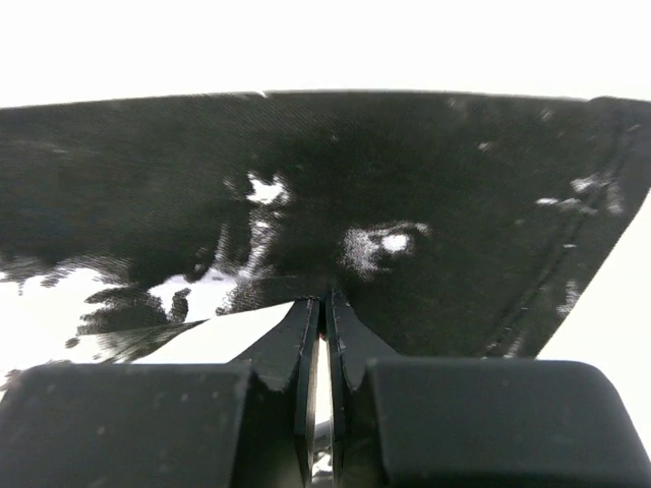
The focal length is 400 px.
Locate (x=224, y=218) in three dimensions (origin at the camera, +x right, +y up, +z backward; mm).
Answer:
(-33, 8, -136)

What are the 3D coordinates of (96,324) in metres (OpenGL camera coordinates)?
(-0.080, -0.029, -0.140)

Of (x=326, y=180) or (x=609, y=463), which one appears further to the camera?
(x=326, y=180)

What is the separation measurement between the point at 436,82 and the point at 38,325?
0.16 meters

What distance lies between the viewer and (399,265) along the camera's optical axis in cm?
15.8

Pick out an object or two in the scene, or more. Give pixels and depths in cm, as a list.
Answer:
- trousers (407, 183): 14.6 cm

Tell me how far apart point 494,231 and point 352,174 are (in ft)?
0.22

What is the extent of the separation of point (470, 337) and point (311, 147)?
113mm

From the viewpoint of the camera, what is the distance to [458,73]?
140 millimetres

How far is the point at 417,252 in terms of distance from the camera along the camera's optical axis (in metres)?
0.16

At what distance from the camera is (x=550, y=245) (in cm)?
17.2

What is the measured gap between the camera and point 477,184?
153mm

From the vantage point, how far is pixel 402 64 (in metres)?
0.14

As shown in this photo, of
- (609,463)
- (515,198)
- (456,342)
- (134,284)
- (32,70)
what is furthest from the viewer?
(456,342)

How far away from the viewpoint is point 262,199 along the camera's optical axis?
137 mm

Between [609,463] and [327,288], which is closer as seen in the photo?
[609,463]

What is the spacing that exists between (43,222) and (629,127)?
0.22 metres

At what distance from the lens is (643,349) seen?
0.22 meters
